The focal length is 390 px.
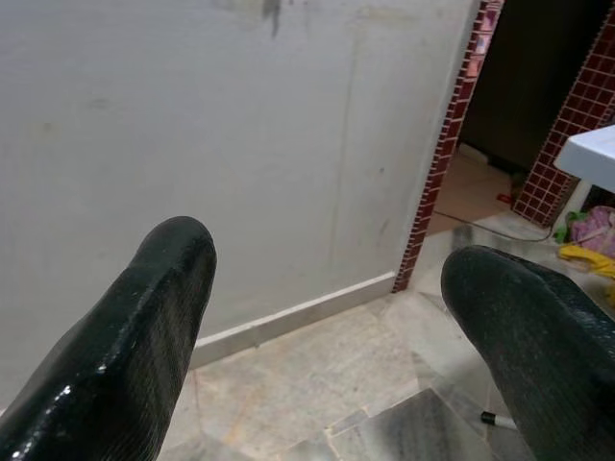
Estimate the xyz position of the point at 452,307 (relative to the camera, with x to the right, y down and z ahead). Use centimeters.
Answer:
(3.8, 2.1, 10.3)

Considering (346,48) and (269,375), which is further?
(269,375)

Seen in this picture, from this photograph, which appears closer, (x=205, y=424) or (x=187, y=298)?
(x=187, y=298)

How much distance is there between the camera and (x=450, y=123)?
95.6 centimetres

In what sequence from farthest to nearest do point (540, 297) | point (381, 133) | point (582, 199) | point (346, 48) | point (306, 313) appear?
point (582, 199) > point (306, 313) > point (381, 133) > point (346, 48) > point (540, 297)

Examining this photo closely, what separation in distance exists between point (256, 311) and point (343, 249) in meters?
0.278

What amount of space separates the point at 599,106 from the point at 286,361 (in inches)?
54.83

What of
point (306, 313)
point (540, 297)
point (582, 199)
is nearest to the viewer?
point (540, 297)

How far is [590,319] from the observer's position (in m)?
0.065

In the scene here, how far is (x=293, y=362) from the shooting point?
1.004 meters

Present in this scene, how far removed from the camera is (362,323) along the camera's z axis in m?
1.135

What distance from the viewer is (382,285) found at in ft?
3.967

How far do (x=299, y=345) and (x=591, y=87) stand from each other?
1363mm

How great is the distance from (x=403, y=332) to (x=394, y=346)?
59 millimetres

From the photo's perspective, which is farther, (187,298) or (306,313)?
(306,313)

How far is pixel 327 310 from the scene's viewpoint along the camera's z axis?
1.119 m

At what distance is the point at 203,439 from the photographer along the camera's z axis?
0.833 m

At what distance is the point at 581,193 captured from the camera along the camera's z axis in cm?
147.5

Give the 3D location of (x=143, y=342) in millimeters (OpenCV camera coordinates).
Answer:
(-26, 18, 61)

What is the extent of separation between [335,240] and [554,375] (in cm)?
93.7

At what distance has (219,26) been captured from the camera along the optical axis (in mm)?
608

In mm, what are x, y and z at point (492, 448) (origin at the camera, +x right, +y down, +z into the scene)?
(418, 503, 883)

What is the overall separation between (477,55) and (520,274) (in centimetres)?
95.5
